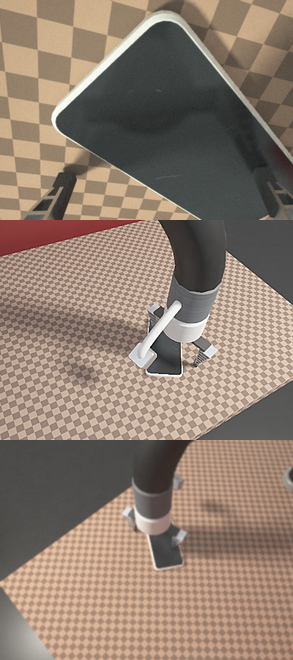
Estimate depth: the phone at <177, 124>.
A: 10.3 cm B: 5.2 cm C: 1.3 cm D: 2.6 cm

A

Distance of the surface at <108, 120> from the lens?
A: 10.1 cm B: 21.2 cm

A

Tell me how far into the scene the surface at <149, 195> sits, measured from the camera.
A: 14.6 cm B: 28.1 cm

A

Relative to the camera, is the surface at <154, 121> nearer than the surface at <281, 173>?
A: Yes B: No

A

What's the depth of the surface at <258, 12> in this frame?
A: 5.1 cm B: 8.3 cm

B

